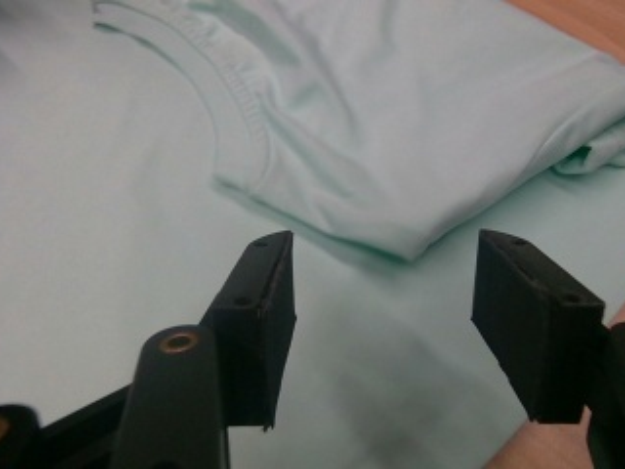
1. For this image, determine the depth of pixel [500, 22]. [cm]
~19.1 cm
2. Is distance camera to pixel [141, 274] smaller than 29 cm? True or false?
True
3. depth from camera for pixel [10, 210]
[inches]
~6.3 in
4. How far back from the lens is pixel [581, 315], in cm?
~6.4 cm
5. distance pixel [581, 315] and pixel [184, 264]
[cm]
~11.6 cm
